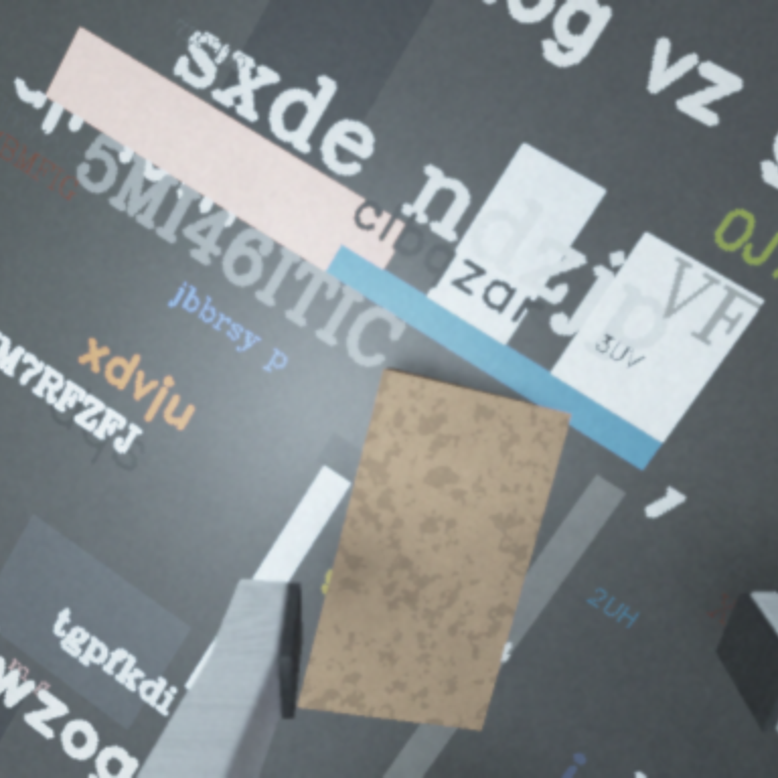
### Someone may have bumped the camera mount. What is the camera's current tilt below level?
roughly 83°

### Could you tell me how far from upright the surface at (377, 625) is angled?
roughly 70°

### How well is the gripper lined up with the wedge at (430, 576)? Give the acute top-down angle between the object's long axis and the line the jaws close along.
roughly 77°

